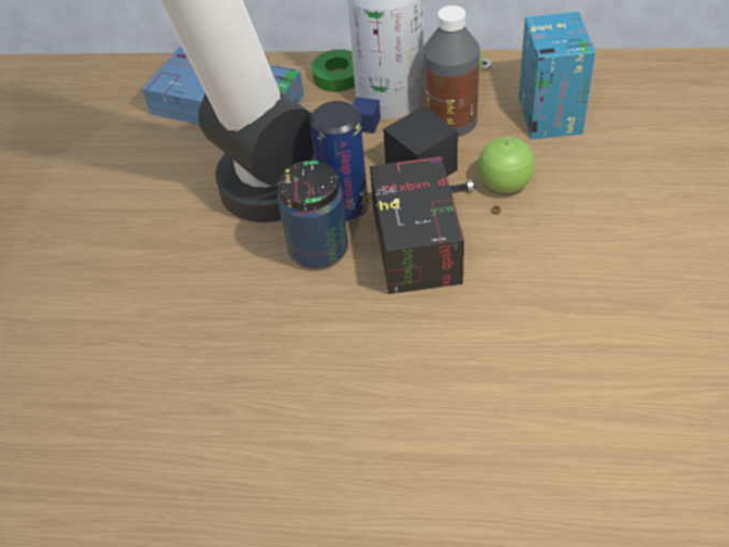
Operator: Which has the lower depth value, the block at (368, 113) or the box at (417, 225)?
Options: the block | the box
Robot: the box
Operator: Pixel (354, 81) vs pixel (285, 213): how much deeper into the scene is the first?
Options: 0.127m | 0.505m | 1.009m | 0.253m
Robot: 0.253m
Operator: Estimate the distance from the camera to the can at (342, 151).
Options: 0.417m | 0.918m | 2.020m | 4.443m
Robot: 0.918m
Operator: Range to pixel (433, 278)?
Options: 0.128m | 0.915m | 0.475m | 0.246m
Robot: 0.915m
Operator: From the camera's point of view, is pixel (386, 87) more than 0.65m away?
Options: No | Yes
Robot: Yes
Operator: What's the range from the camera to pixel (711, 395)?
Options: 0.823m | 1.635m
Robot: 0.823m
